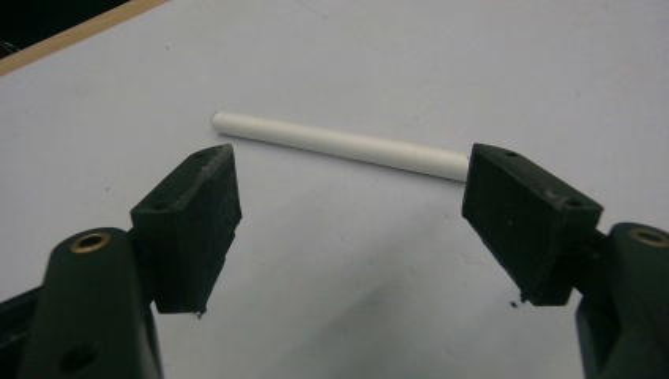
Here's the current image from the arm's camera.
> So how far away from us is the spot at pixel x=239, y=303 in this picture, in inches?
Roughly 5.6 in from the viewpoint.
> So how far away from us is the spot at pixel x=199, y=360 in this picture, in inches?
Roughly 5.2 in from the viewpoint.
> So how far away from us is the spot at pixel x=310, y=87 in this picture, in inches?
Roughly 8.5 in from the viewpoint.
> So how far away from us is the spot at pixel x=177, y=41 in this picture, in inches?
Roughly 10.8 in from the viewpoint.
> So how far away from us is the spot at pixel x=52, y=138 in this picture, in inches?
Roughly 9.0 in from the viewpoint.
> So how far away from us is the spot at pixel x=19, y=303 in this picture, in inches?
Roughly 2.5 in from the viewpoint.
